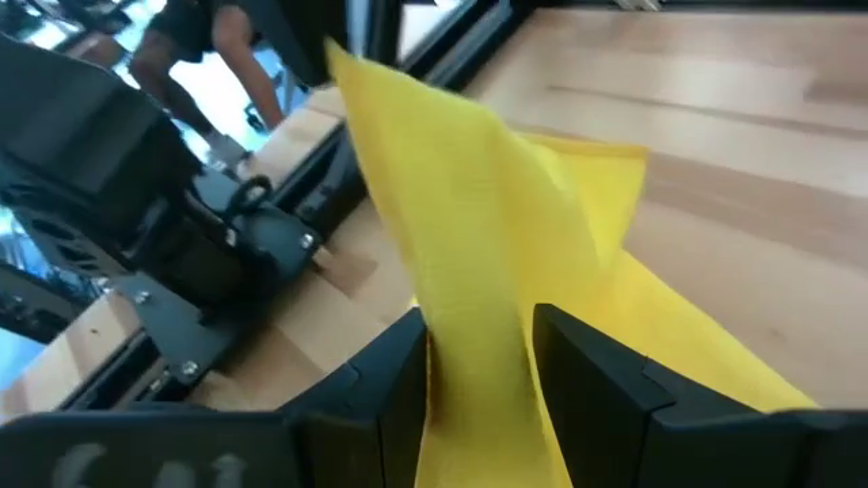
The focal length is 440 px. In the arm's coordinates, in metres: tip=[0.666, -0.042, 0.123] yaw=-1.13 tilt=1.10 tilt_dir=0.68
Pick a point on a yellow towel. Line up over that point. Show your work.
Yellow towel: pixel (453, 170)
Going straight down, the gripper lands at: (478, 325)
Gap right in the image ≈ 0.009 m (measured in the arm's xy plane; from this camera angle, the point appears left of the landing spot)
Gap up in the image ≈ 0.018 m
Image right, in the arm's axes = (cos(yaw), sin(yaw)) = (cos(-1.13), sin(-1.13)) = (0.427, -0.904)
Image up, in the arm's axes = (-sin(yaw), cos(yaw)) = (0.904, 0.427)
Move = gap right × image right + gap up × image up = 0.009 × (0.427, -0.904) + 0.018 × (0.904, 0.427) = (0.020, 0.000) m
Target = tip + move = (0.666, -0.042) + (0.020, 0.000) = (0.686, -0.042) m
Distance to move = √(0.020² + 0.000²) = 0.02000 m
Lined up already (within 0.02 m)? 0.02000 ≥ 0.02, so no
